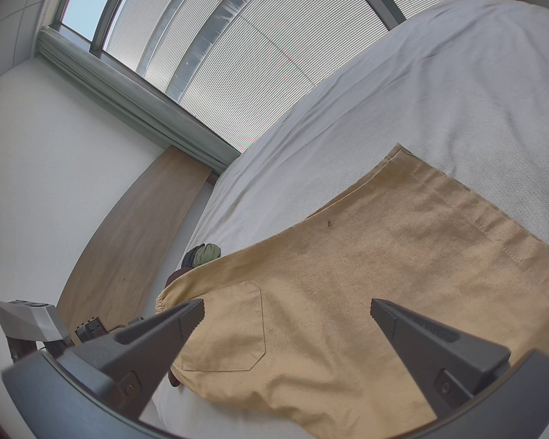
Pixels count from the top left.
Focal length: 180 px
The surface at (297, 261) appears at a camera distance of 23 cm.
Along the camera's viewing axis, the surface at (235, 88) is 100 cm out.
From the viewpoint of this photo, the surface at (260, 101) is 106 cm away.
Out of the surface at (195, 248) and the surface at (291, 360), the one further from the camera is the surface at (195, 248).
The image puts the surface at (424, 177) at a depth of 15 cm.
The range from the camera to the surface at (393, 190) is 18 cm.
